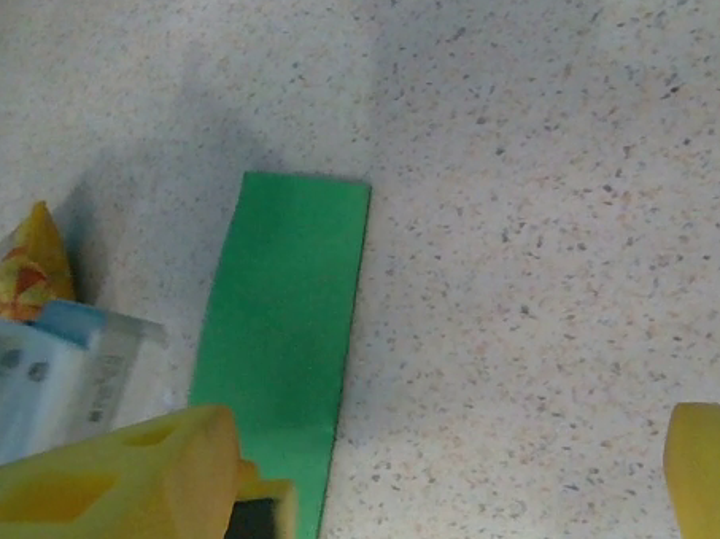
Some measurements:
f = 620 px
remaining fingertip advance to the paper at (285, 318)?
Around 201mm.
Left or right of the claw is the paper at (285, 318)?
Left.
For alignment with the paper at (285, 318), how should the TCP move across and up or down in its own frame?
Left 85mm, down 128mm.
